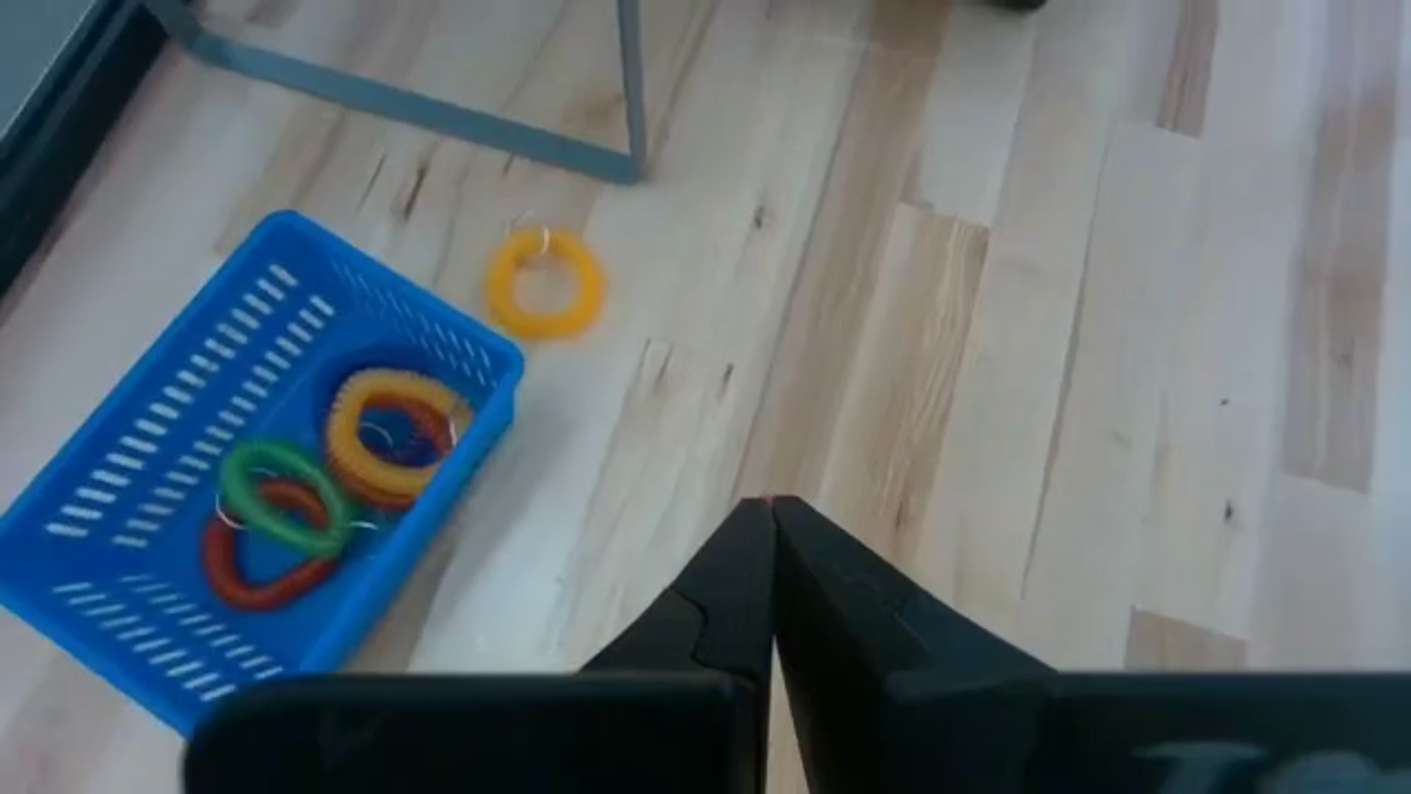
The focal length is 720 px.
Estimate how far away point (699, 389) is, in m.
0.30
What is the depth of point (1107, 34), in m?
0.35
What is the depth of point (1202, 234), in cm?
32.4
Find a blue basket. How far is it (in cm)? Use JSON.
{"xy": [300, 312], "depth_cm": 28.6}
